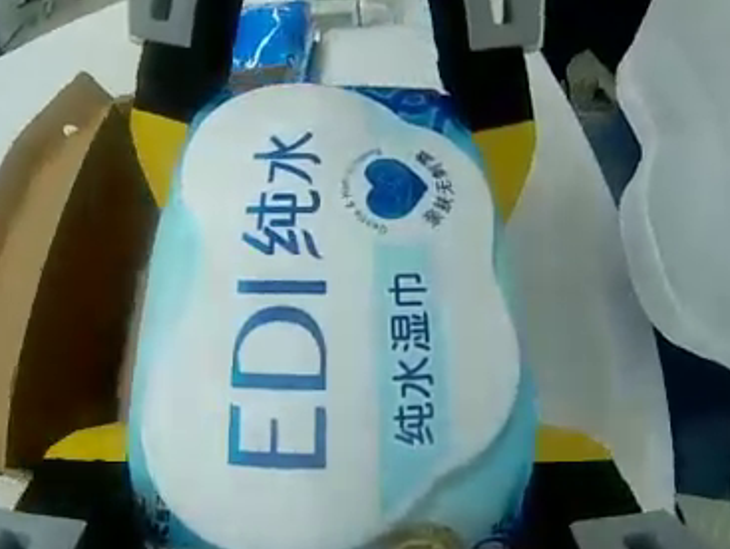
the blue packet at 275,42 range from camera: 333 mm.
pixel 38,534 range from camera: 45 mm.
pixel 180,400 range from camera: 71 mm.
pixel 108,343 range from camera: 270 mm.
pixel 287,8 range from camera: 357 mm.
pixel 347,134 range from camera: 95 mm.
